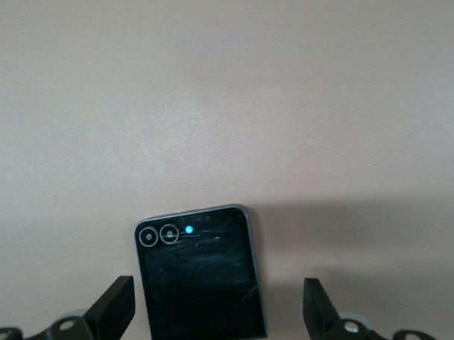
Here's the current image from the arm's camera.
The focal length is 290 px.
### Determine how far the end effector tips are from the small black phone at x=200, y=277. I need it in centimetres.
2.0 cm

